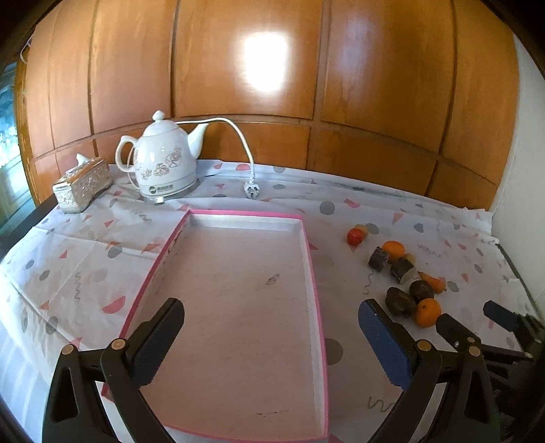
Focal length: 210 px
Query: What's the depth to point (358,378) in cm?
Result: 15.8
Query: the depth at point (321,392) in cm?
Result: 13.0
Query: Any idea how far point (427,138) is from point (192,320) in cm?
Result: 65.9
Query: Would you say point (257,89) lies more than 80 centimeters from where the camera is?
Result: no
